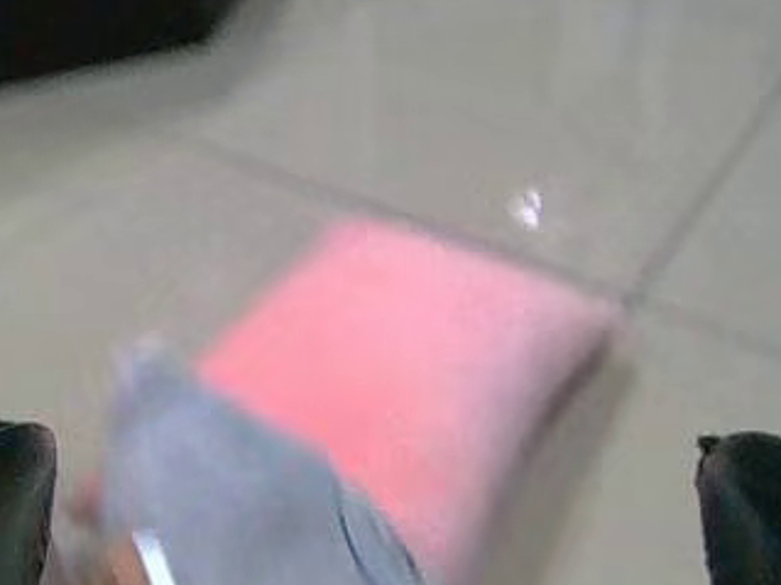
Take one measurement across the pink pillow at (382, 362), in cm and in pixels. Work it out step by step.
Real span ~ 20.8 cm
Edges: (265, 296), (524, 444)
Apparent span = sqrt((524 - 265)**2 + (444 - 296)**2) = 298 px
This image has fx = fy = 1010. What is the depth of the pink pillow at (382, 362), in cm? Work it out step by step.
Depth = focal length * real span / apparent span = 1010 * 20.8 / 298 = 70.5 cm
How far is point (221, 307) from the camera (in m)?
0.864
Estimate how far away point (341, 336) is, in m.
0.681
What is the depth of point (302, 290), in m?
0.720
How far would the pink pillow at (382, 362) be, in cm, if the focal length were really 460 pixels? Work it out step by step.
Depth = focal length * real span / apparent span = 460 * 20.8 / 298 = 32.1 cm
